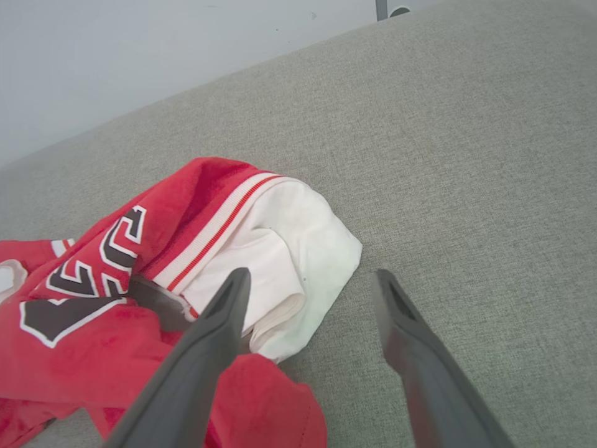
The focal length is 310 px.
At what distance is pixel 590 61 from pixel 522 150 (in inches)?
4.90

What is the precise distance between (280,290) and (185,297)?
0.062m

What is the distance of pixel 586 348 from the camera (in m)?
0.139

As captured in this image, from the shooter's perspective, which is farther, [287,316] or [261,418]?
[287,316]

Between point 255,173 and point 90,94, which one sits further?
point 90,94

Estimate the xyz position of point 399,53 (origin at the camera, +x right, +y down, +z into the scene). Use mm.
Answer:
(97, -163, 291)

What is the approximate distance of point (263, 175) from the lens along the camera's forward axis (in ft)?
0.618

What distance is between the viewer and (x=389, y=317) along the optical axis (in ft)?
0.281

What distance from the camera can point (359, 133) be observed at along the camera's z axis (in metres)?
0.242

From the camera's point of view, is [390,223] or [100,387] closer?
[100,387]

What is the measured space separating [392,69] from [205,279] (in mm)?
242

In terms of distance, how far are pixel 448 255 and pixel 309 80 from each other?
0.712 feet

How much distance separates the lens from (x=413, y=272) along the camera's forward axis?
6.91 inches

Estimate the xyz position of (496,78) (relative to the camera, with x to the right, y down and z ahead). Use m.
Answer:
(0.161, -0.118, 0.241)

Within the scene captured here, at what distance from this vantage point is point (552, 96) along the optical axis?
0.219 m

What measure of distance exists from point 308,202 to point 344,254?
3.8 cm

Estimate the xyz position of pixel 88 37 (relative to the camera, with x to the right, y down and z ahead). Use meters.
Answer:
(-0.321, -0.286, 0.466)

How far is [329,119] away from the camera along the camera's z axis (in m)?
0.260

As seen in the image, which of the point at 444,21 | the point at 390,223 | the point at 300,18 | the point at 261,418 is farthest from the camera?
the point at 300,18

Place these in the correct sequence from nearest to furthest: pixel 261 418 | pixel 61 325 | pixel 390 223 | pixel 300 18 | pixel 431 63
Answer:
pixel 261 418 < pixel 61 325 < pixel 390 223 < pixel 431 63 < pixel 300 18

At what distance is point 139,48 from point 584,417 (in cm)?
64.1

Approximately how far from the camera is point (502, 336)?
0.494 ft

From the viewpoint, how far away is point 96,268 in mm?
167
